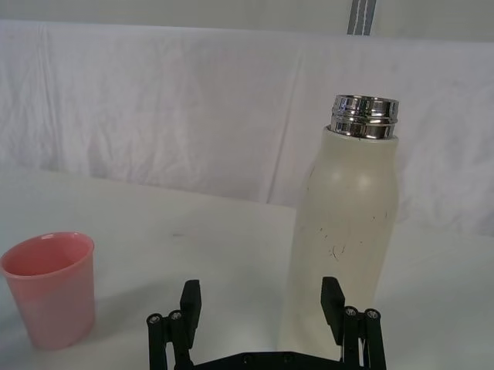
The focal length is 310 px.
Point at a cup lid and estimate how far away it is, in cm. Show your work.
Pixel: (365, 118)
Endpoints: (332, 113), (397, 120)
Apparent size = sqrt((397 - 332)**2 + (120 - 113)**2) = 65 px
True size ~ 3.8 cm
Distance from the camera = focal length * true size / apparent size = 310 * 3.8 / 65 = 18.1 cm
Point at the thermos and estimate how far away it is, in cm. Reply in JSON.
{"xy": [346, 238], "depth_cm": 19.4}
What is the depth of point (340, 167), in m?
0.189
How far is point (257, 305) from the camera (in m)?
0.331
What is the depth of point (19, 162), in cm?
75.2
